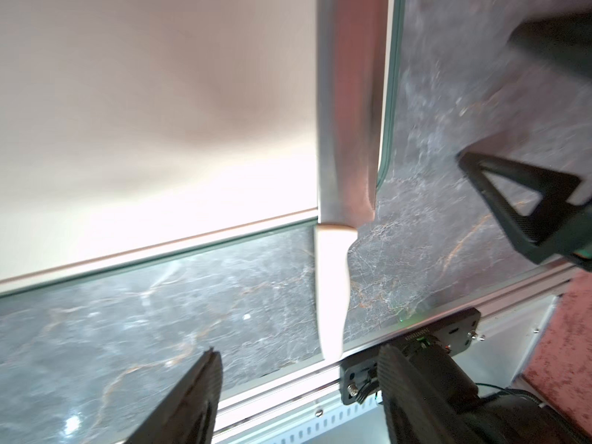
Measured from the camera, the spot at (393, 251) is 23.4 cm away.
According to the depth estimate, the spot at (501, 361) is 42.5 cm from the camera.
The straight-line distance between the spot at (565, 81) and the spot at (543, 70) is 3.8 cm.
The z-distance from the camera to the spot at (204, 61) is 12.1 cm.
